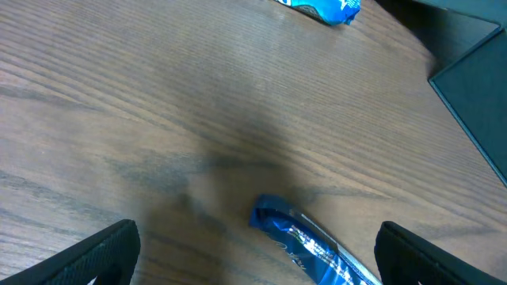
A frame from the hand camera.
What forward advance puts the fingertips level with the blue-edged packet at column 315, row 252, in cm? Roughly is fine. about 6 centimeters
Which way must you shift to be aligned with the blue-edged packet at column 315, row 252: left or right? right
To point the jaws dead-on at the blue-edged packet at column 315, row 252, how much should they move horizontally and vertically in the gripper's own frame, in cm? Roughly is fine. 4 centimeters right / 8 centimeters down
